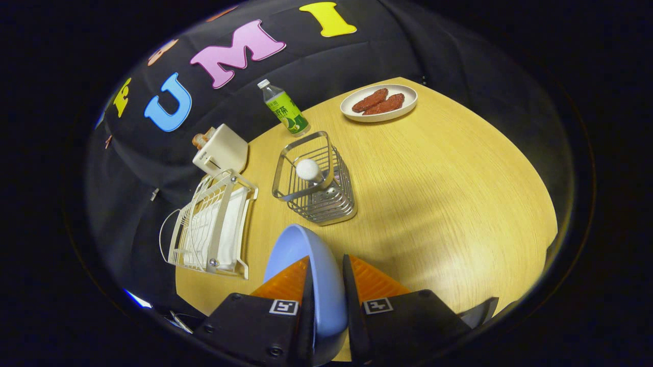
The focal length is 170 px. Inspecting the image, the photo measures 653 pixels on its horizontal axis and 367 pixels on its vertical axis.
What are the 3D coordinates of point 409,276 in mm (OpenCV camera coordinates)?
(86, 108, 145)

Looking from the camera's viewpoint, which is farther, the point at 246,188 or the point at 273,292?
the point at 246,188

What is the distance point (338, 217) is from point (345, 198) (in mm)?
36

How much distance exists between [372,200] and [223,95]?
71.9cm

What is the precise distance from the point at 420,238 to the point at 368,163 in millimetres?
159

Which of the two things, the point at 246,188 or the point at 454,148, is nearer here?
the point at 454,148

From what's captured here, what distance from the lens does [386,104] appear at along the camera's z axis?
31.8 centimetres

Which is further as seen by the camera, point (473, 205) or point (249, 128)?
point (249, 128)

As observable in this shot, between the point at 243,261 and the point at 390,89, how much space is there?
0.593 meters

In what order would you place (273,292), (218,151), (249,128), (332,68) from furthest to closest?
1. (249,128)
2. (332,68)
3. (218,151)
4. (273,292)

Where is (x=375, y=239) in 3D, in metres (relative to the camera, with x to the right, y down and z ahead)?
(0.055, 0.069, 0.191)

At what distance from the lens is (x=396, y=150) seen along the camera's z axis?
0.254 metres

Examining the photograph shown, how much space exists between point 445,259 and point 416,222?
64mm

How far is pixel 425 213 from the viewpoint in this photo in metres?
0.178

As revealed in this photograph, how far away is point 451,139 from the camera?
0.210 meters

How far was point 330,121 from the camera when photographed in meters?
0.413

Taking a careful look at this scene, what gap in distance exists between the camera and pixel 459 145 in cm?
19.7

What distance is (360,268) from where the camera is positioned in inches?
4.39

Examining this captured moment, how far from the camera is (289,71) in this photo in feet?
1.516

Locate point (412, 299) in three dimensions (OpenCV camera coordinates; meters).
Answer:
(0.042, 0.064, 0.059)

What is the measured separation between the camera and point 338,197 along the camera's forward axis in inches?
7.49

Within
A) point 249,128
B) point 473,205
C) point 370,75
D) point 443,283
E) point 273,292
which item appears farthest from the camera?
point 249,128

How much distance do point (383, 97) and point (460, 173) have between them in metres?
0.300
